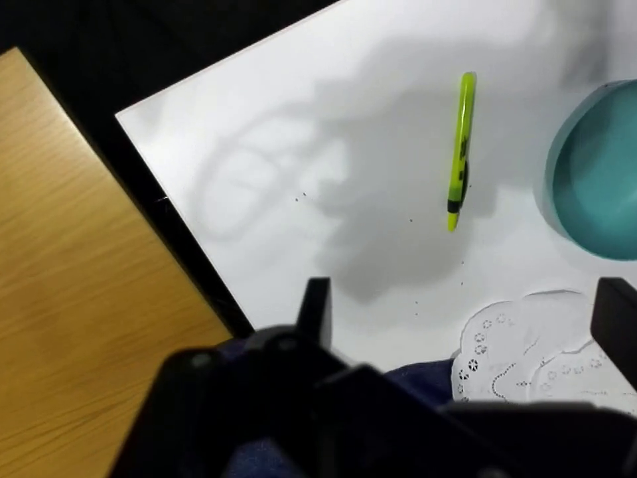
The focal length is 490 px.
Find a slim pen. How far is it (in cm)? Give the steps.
Position in the image: (460, 152)
Opposite edges: (453, 231), (470, 72)
Span in pixels = sqrt((470 - 453)**2 + (231 - 72)**2) = 160 px
True span ~ 15.7 cm
Depth = focal length * true span / span in pixels = 490 * 15.7 / 160 = 48.1 cm
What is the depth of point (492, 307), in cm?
54.9
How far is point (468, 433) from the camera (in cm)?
7.8
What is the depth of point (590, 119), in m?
0.478
